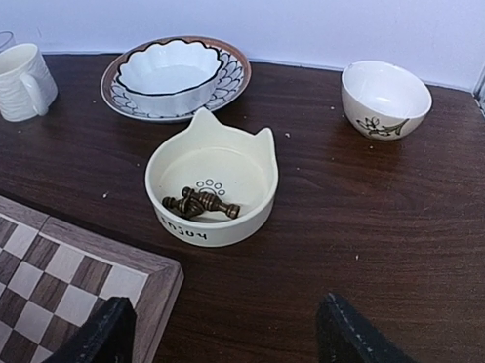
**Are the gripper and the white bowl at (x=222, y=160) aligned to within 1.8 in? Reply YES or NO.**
NO.

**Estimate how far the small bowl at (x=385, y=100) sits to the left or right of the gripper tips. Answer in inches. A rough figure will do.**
Right by 9 in.

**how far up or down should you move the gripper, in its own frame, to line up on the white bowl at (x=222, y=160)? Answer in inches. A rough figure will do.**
Down by 3 in.

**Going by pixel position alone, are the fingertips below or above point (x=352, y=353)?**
Above.

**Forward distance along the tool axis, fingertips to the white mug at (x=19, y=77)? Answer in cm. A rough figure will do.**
33 cm.

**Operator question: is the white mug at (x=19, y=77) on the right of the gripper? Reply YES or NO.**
NO.

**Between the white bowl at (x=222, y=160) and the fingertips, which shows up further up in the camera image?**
The white bowl at (x=222, y=160).

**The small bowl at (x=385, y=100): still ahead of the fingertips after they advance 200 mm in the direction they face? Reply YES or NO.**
YES.

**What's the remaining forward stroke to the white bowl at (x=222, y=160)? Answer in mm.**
256 mm.

